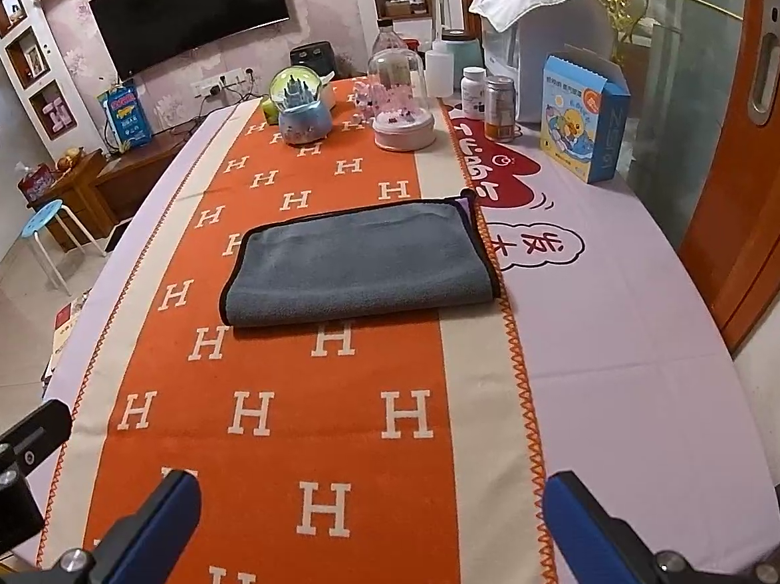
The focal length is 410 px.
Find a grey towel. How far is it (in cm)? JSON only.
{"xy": [404, 256], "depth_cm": 45.4}
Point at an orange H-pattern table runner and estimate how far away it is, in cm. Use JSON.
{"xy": [345, 450], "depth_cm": 34.8}
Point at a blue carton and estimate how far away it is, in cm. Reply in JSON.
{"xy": [586, 91], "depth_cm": 41.9}
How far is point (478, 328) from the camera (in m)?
0.400
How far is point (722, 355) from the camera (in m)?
0.330
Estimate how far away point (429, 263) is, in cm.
43.8
